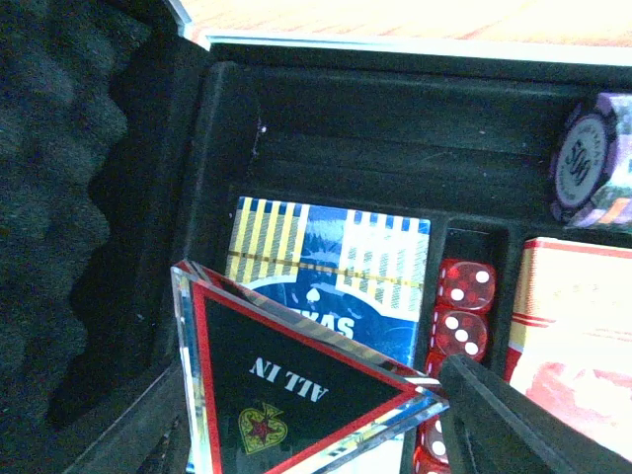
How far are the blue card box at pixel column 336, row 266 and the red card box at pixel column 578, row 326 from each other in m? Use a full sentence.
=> As the crow flies, the blue card box at pixel column 336, row 266 to the red card box at pixel column 578, row 326 is 0.07 m.
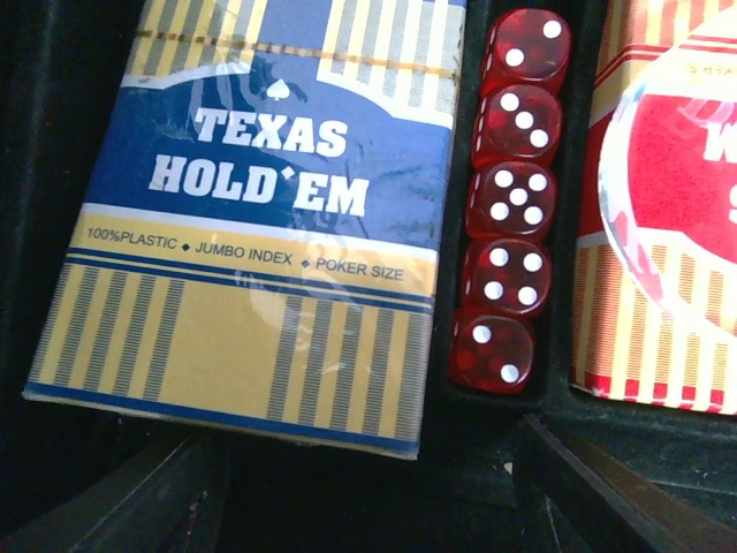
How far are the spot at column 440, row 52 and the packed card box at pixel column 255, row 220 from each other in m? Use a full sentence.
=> As the crow flies, the spot at column 440, row 52 to the packed card box at pixel column 255, row 220 is 0.05 m.
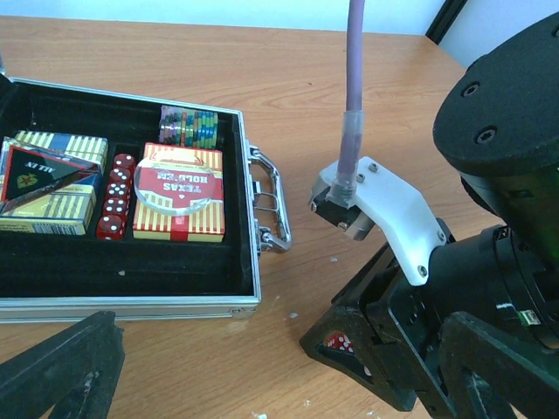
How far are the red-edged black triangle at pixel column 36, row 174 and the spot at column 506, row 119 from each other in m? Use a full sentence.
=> As the crow flies, the red-edged black triangle at pixel column 36, row 174 to the spot at column 506, row 119 is 0.27 m.
